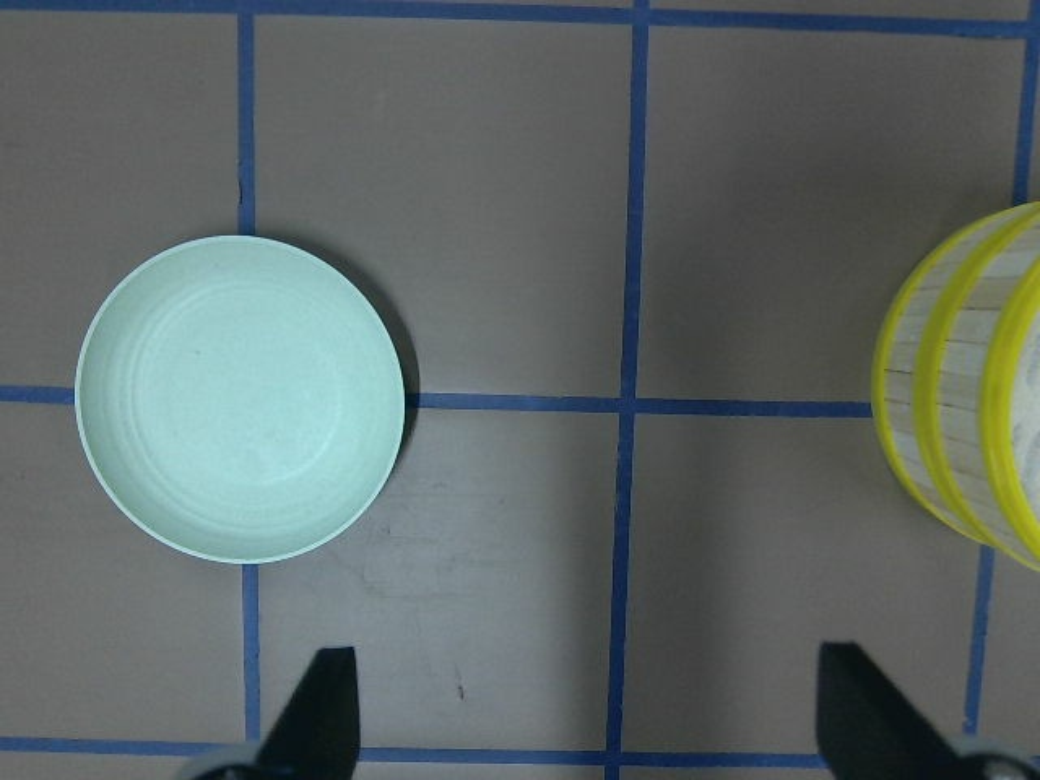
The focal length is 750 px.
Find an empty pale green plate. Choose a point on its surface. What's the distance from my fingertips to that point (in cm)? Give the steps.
Where the fingertips would meet: at (582, 662), depth ≈ 16.0 cm
Empty pale green plate: at (242, 398), depth ≈ 48.2 cm
Ahead = object depth - fingertip depth = 48.2 - 16.0 = 32.2 cm
Right of the fingertips ≈ -19.4 cm
Down from the fingertips ≈ -5.2 cm
Straight-line distance = sqrt(ahead^2 + right^2 + down^2) = sqrt(32.2^2 + (-19.4)^2 + (-5.2)^2) = 38.0 cm
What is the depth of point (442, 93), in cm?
46.8
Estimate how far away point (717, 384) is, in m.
0.49
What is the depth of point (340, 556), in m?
0.50
